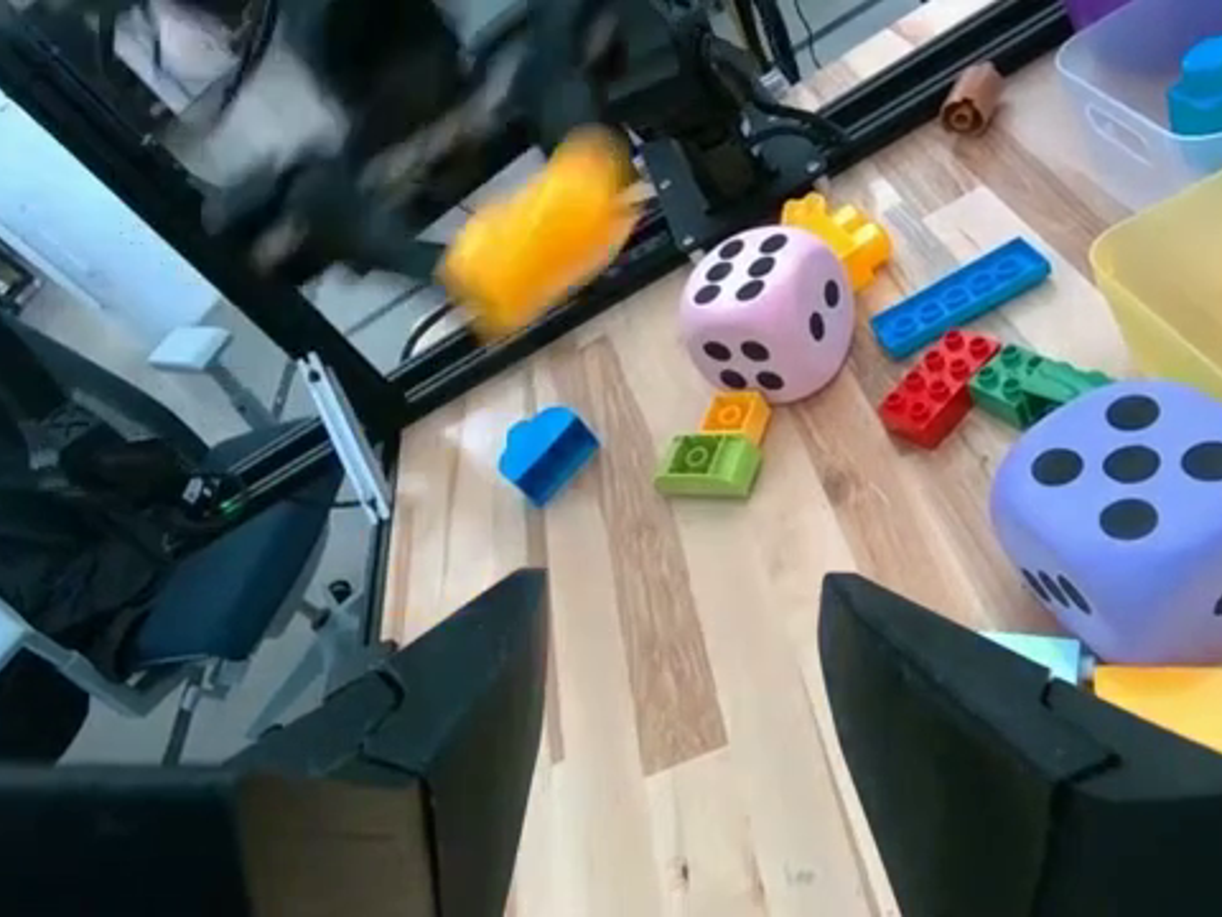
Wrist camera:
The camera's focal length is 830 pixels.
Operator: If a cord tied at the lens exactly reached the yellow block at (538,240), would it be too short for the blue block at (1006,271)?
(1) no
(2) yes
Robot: 2
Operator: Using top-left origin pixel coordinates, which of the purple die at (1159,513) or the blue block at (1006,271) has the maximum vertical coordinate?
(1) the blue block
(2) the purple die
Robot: 2
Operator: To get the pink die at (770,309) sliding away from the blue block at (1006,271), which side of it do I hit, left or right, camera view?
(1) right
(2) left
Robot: 1
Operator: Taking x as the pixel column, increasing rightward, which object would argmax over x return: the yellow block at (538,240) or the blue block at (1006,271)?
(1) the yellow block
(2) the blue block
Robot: 2
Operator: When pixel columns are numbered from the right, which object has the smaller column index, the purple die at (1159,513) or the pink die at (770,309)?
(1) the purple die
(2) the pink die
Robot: 1
